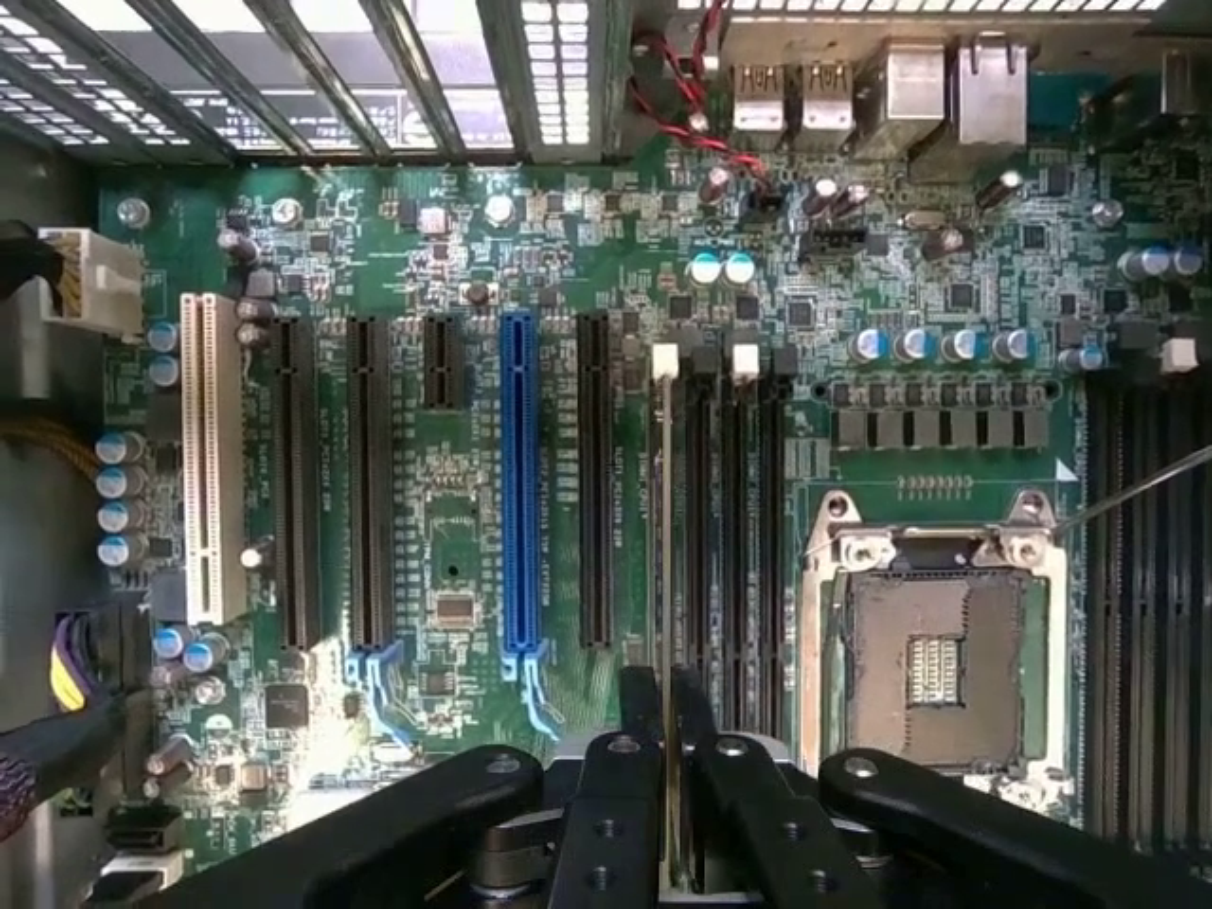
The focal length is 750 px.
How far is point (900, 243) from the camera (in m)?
0.207
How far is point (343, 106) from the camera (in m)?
0.172
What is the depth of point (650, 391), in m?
0.206
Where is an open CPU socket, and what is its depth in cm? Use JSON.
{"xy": [930, 663], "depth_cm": 20.9}
